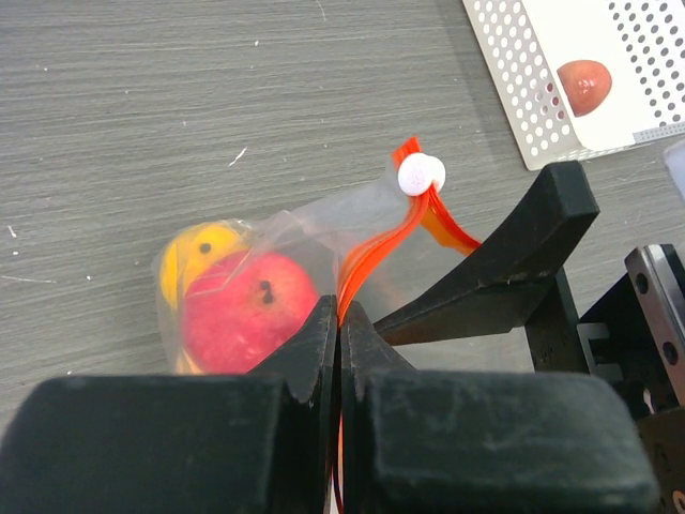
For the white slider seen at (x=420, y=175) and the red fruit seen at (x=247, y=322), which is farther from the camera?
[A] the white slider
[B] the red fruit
B

